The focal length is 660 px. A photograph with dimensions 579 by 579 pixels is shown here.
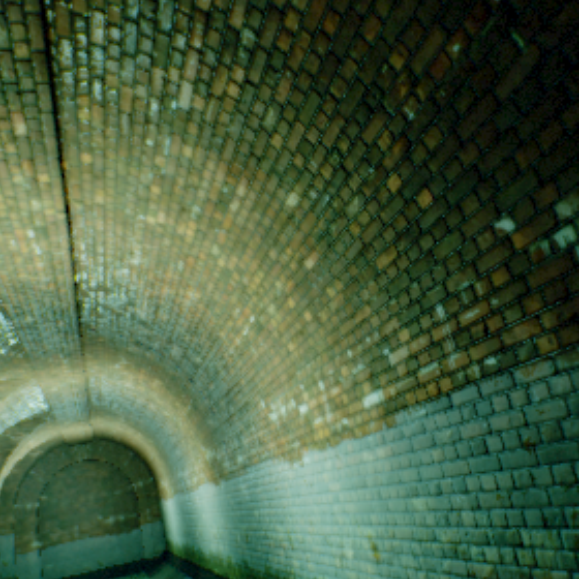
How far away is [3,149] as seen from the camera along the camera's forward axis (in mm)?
4925

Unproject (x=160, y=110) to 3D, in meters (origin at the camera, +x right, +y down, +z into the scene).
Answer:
(-0.85, -1.20, 4.58)

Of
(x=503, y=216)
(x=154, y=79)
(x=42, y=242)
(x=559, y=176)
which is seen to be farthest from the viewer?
(x=42, y=242)

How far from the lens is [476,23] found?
8.61ft

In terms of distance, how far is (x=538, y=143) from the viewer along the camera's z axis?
8.50 feet

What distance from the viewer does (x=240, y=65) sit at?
12.6ft

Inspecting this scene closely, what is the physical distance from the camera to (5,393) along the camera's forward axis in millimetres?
12704

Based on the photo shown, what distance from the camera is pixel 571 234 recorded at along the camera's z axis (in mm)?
2536

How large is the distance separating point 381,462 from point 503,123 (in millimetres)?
2704

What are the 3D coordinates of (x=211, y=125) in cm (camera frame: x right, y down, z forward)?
(-50, -109, 449)

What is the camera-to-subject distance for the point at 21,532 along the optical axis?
71.8 feet

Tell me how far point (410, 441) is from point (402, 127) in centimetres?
198

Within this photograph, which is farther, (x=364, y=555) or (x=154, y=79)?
(x=364, y=555)

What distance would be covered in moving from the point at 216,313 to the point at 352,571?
3.11 metres

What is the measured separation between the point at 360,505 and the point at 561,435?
2647 mm

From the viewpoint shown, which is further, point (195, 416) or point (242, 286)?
point (195, 416)

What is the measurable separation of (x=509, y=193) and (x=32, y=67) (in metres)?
2.94

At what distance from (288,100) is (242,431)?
5715 mm

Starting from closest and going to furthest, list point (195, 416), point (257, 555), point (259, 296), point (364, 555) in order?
point (364, 555)
point (259, 296)
point (257, 555)
point (195, 416)

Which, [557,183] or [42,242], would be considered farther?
[42,242]

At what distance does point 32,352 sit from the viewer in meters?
10.4

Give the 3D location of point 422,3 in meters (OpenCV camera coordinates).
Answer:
(0.57, -1.20, 2.78)

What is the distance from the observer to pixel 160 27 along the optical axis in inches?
151
